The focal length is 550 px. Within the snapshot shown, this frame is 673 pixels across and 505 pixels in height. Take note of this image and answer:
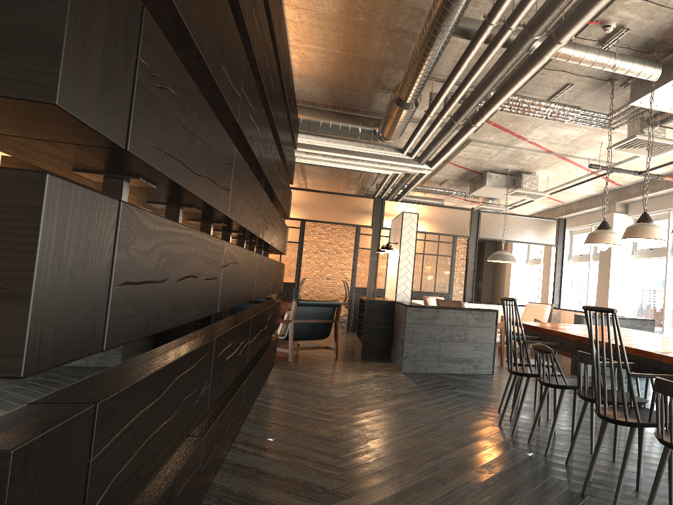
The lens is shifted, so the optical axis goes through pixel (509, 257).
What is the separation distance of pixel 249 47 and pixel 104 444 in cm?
189

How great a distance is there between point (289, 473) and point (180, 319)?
1747mm

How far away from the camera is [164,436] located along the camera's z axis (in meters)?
1.54

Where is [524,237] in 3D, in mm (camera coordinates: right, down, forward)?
(304, -435, 11722)

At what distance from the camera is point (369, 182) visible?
929 cm

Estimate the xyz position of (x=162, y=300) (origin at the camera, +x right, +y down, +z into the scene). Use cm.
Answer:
(-88, 11, 139)

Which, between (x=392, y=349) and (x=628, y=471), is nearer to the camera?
(x=628, y=471)

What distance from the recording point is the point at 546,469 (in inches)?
133

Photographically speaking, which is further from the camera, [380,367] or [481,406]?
[380,367]

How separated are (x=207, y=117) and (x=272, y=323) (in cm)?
360

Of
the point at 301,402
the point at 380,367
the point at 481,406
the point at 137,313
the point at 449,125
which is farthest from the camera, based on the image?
the point at 380,367

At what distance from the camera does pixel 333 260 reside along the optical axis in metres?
15.0

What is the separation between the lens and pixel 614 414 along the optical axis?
2790 mm

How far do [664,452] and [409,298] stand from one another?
5732mm

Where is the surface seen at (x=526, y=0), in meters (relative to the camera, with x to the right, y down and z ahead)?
(0.09, -1.46, 3.11)

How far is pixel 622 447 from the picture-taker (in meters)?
4.00

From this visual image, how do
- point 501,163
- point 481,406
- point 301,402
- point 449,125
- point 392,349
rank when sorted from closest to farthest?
point 301,402 → point 481,406 → point 449,125 → point 392,349 → point 501,163

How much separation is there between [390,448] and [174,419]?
6.91 ft

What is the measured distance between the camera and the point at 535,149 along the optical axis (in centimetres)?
773

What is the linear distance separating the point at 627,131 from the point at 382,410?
3.81 metres

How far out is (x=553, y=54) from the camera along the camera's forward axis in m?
3.73

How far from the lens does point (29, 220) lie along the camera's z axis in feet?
2.50

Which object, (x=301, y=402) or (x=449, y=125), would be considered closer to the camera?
(x=301, y=402)
